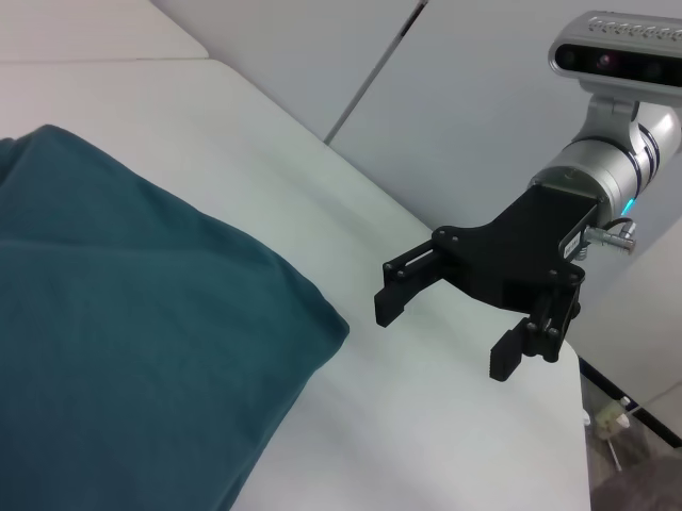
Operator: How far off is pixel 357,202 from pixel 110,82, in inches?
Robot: 11 inches
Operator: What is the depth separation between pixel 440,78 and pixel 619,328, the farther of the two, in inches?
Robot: 48 inches
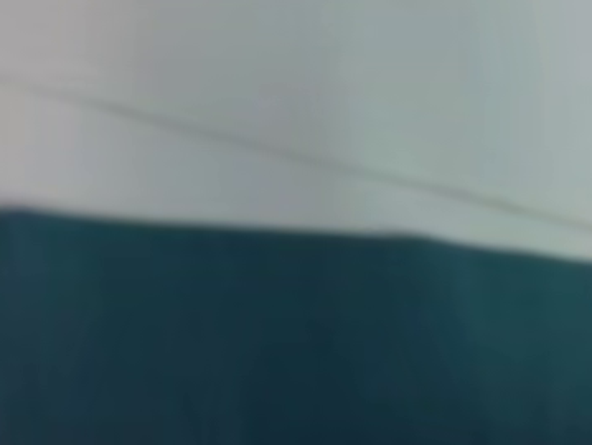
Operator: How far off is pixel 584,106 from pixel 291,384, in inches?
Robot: 11 inches
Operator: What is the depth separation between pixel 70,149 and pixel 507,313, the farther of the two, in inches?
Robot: 3 inches
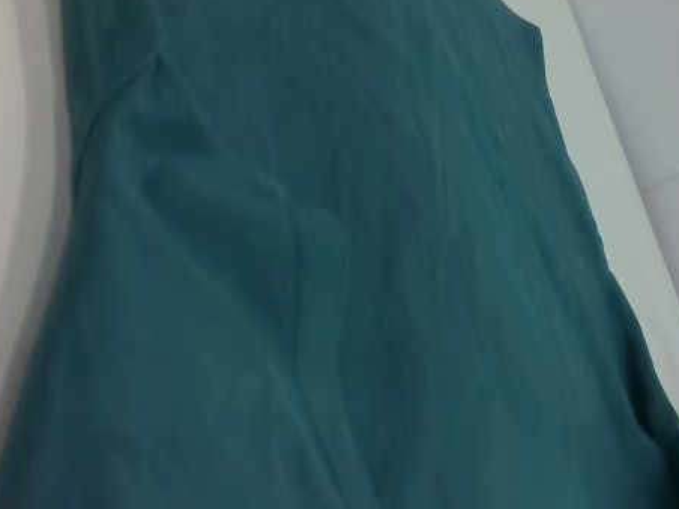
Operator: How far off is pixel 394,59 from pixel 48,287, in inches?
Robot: 12 inches
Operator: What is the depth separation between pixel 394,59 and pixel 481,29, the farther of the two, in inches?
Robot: 7 inches
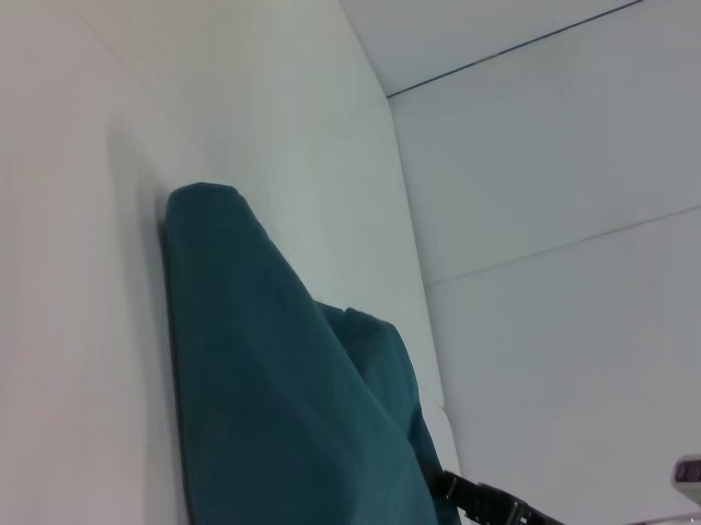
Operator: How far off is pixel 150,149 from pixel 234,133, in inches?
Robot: 5 inches
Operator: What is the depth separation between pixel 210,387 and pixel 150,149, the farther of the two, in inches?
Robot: 2 inches
